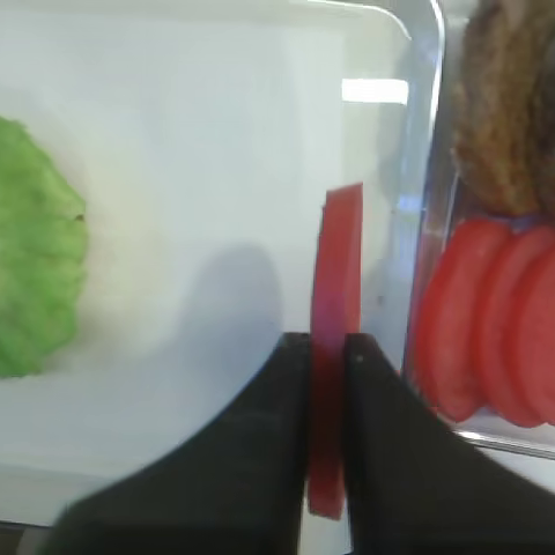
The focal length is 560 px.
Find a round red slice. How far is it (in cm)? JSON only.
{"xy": [337, 279], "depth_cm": 11.6}
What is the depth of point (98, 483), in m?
0.267
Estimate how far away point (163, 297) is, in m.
0.260
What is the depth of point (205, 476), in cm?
6.5
